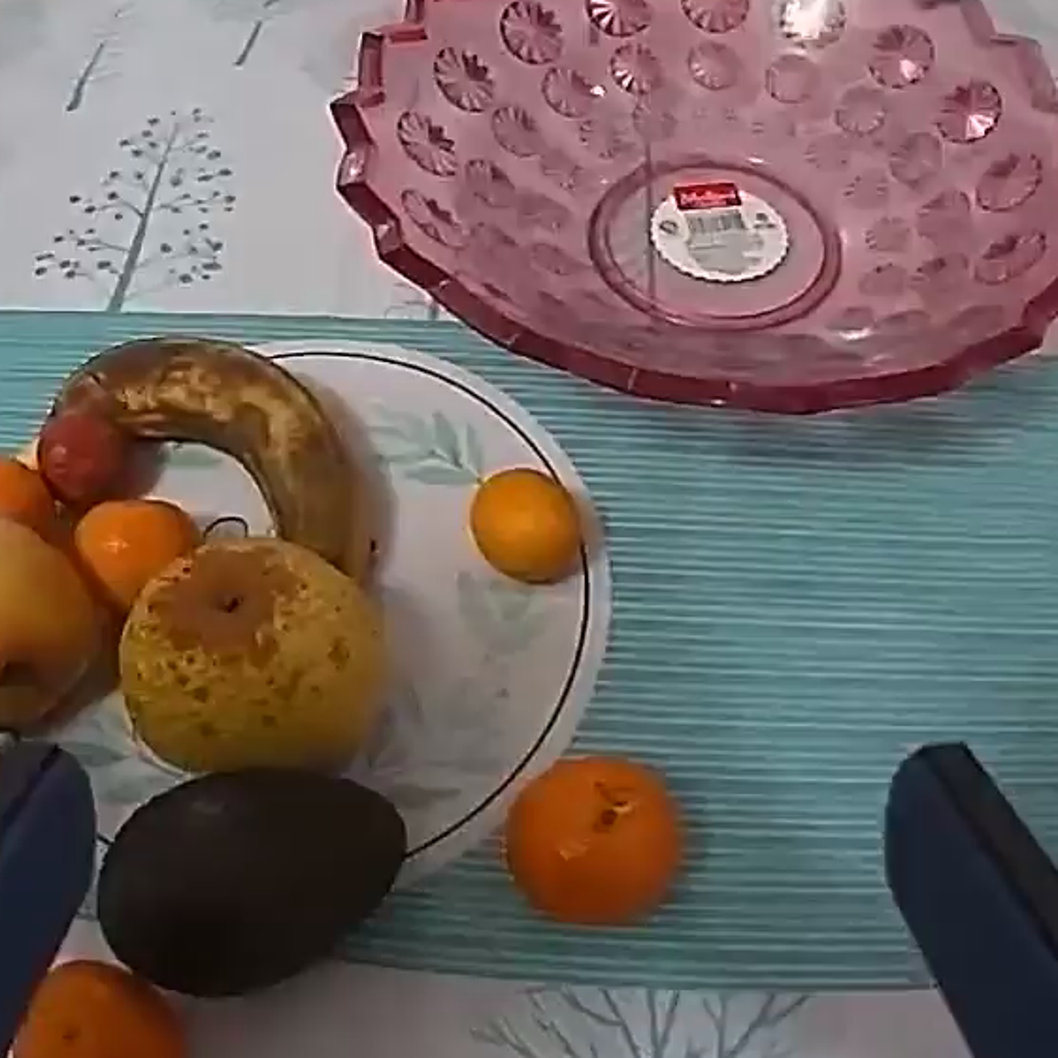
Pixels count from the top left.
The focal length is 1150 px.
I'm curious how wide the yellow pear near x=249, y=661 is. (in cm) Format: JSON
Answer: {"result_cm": 7.1}
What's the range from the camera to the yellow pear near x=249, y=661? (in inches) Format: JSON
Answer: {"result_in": 11.2}
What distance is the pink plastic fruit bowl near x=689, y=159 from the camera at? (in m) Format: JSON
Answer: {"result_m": 0.470}
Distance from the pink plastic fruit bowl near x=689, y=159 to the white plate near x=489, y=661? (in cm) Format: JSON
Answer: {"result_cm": 23.9}
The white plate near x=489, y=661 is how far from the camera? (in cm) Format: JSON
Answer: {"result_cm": 34.4}
